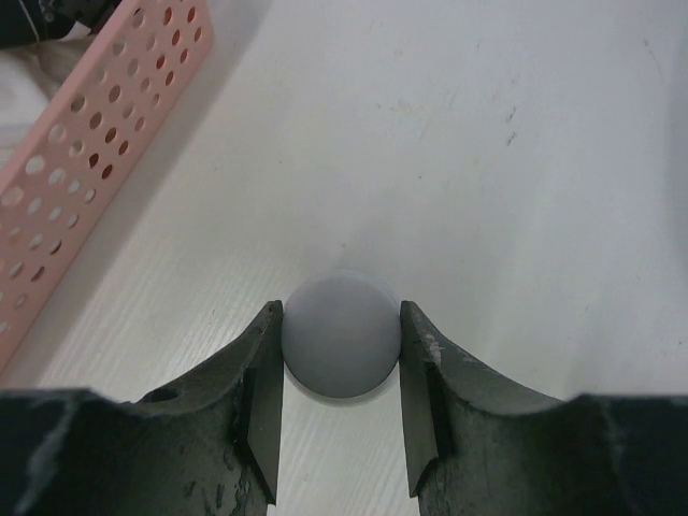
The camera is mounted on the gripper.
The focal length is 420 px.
Estimate the camera's range to the point at (199, 173). -> 24cm
Distance from the point at (367, 423) to the point at (190, 146)? -> 19cm
So how far away from us is the point at (263, 23) in this picture? -> 26cm
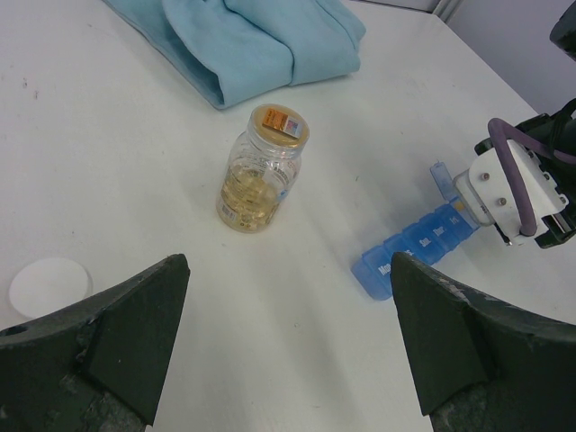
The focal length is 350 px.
Estimate the camera's range to the point at (341, 170). -> 36cm
Distance from the point at (179, 146) to the point at (445, 356)? -> 28cm
So how far away from us is the point at (179, 146) in this picture? -> 31cm
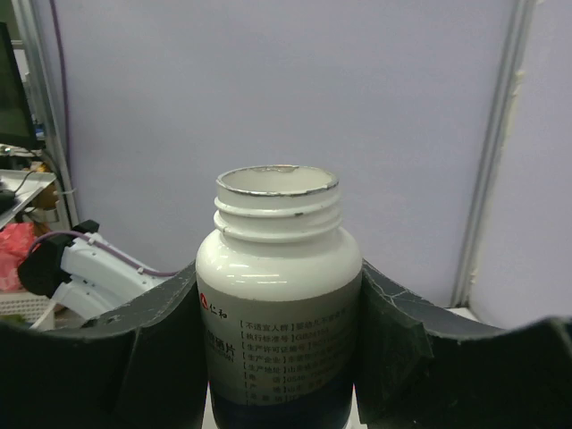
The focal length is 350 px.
Estimate the camera's range to the point at (353, 290). -> 10cm
Distance from the point at (144, 12) to the point at (362, 176)? -> 59cm
So how far away from us is the point at (144, 12) in this picture? -> 69cm
